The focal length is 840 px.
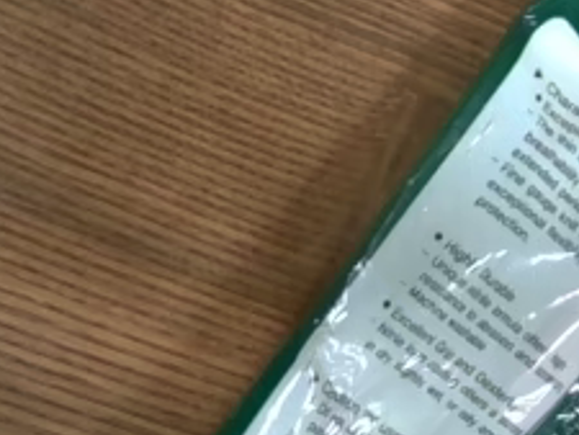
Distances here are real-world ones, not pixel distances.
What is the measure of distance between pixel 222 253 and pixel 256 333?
17 millimetres

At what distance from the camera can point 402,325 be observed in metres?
0.154

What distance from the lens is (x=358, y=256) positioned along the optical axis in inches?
6.20

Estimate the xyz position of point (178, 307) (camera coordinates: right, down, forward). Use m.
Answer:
(-0.022, 0.017, 0.159)

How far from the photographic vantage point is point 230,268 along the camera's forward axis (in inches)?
6.31

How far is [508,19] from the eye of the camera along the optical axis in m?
0.167

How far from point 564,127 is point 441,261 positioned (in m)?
0.033

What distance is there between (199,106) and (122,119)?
14 millimetres

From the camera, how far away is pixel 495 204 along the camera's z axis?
0.157m

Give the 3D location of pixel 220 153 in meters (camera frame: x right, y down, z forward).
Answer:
(-0.013, -0.012, 0.157)

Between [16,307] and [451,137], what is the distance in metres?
0.086

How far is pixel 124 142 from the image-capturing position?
0.499ft

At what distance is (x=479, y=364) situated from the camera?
0.520 ft

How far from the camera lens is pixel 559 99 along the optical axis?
0.158m

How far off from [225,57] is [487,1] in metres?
0.051

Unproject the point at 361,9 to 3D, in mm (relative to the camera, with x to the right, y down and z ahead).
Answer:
(13, -38, 159)

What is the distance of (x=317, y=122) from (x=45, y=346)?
67 millimetres

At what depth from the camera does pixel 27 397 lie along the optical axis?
15.4cm
